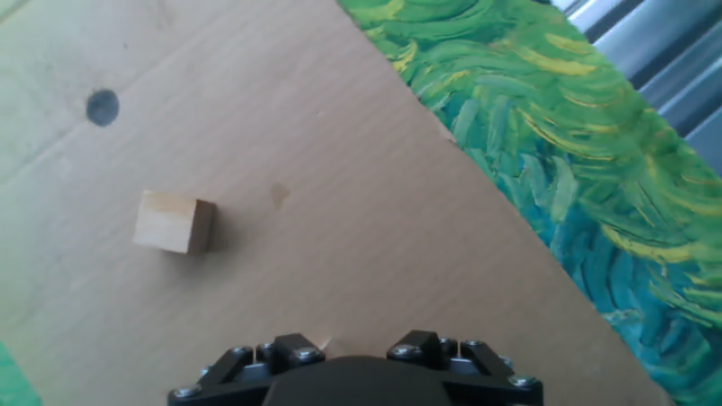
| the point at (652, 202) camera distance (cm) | 31 |
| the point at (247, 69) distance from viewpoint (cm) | 32 |
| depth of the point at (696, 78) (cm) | 32 |
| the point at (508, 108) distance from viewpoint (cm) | 31 |
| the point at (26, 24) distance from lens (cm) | 32 |
